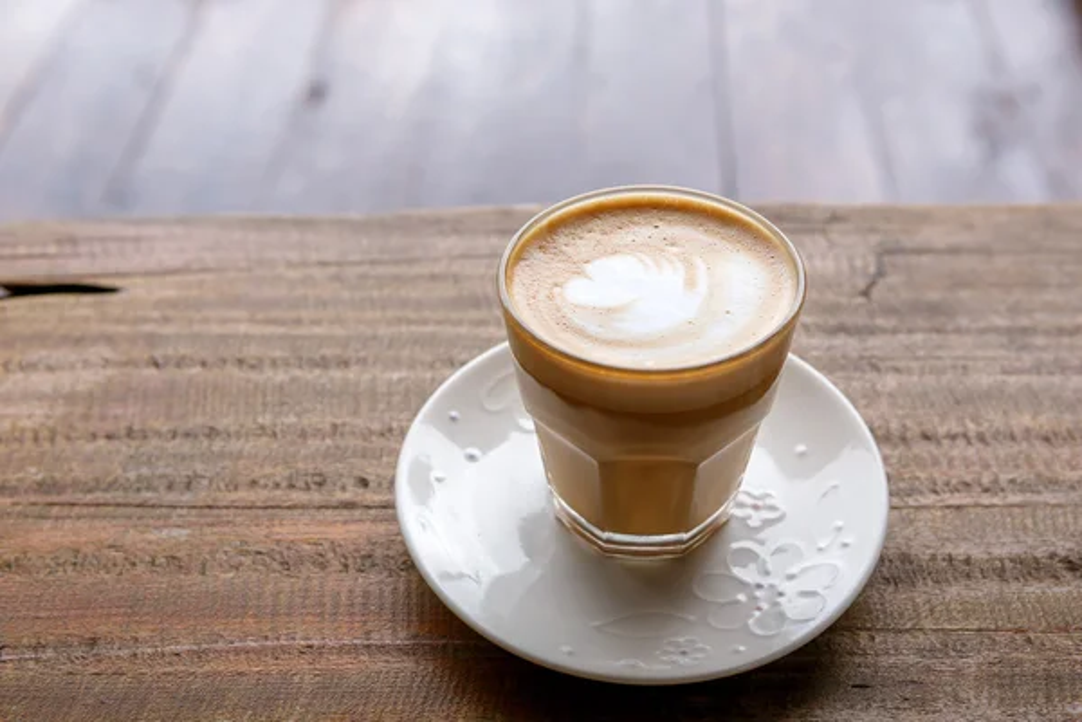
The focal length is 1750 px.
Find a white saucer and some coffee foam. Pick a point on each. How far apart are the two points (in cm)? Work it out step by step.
White saucer: pixel (641, 601), depth ≈ 47.5 cm
Coffee foam: pixel (650, 286), depth ≈ 49.9 cm
Difference across the image ≈ 8.7 cm
Depth difference = 49.9 - 47.5 = 2.4 cm
Distance = √(difference across the image² + depth difference²) = √(8.7² + 2.4²) = 9.0 cm
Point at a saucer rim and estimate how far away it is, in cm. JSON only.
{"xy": [626, 677], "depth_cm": 44.5}
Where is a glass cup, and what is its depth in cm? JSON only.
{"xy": [646, 417], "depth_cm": 46.8}
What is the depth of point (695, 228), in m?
0.52
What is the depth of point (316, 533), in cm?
50.5
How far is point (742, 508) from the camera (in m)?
0.51
